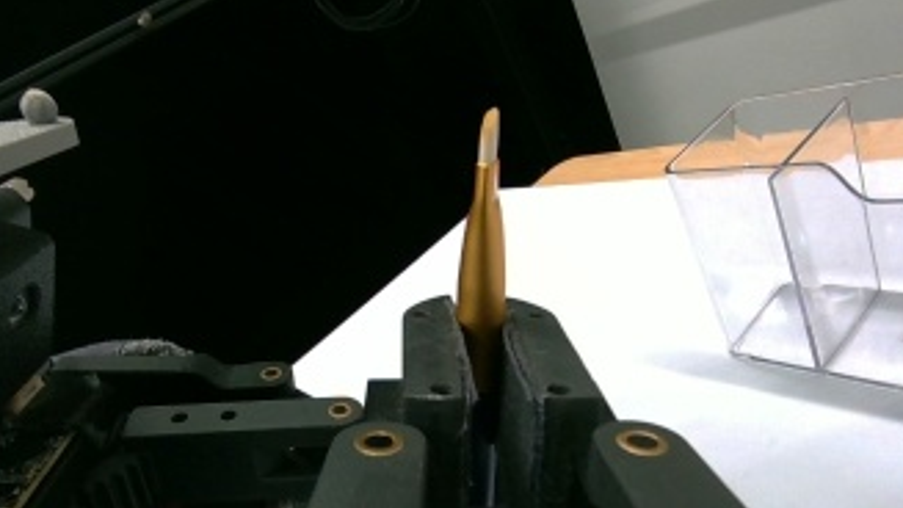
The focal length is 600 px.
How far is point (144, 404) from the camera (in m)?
0.14
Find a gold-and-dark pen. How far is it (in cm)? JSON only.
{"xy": [481, 305], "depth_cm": 10.8}
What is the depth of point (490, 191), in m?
0.10
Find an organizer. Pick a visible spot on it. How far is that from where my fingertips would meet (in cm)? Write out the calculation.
Where the fingertips would meet: at (468, 357), depth: about 11.2 cm
Organizer: at (838, 180), depth: about 19.1 cm
Forward = object depth - fingertip depth = 19.1 - 11.2 = 7.9 cm
Right of the fingertips: about 12.5 cm
Down from the fingertips: about -5.1 cm
Total distance = sqrt(forward^2 + right^2 + down^2) = sqrt(7.9^2 + 12.5^2 + (-5.1)^2) = 15.6 cm
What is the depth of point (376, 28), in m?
1.27
